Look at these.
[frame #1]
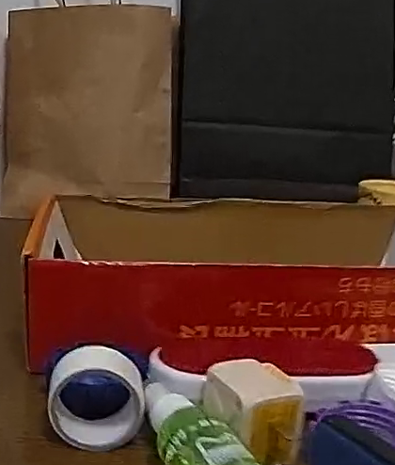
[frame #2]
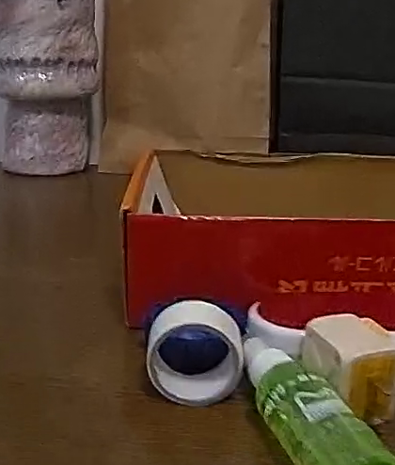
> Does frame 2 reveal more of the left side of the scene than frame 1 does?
yes
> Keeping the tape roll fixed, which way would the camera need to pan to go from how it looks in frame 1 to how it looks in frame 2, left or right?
left
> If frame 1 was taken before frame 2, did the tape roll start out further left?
yes
